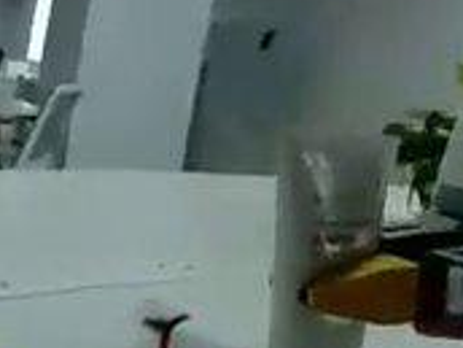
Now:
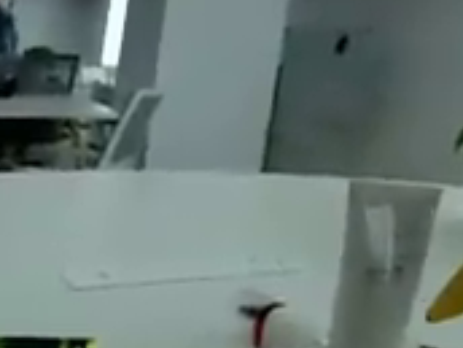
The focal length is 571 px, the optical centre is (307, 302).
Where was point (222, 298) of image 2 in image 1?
[126, 309]
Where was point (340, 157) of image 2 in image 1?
[262, 155]
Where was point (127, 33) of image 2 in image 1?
[52, 27]
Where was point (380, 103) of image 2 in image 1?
[304, 100]
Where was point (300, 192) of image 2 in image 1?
[217, 192]
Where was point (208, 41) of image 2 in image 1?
[132, 36]
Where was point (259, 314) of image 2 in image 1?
[165, 327]
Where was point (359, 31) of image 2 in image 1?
[286, 26]
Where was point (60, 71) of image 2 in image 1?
out of view
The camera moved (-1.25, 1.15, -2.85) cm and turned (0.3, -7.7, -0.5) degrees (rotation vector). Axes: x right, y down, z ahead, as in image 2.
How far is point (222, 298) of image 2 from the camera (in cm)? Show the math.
In image 1: (126, 309)
Lens distortion: too large to triangulate
Depth by eye ≈ 59.2 cm
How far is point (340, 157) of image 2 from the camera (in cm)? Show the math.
In image 1: (262, 155)
Lens distortion: small
Corrected for the turn = (262, 155) rotated by (-0.3, 7.7, 0.5) degrees = (340, 158)
Disparity in y = 158 − 157 = 1 px, too small to triangulate
Depth by eye ≈ 370.6 cm
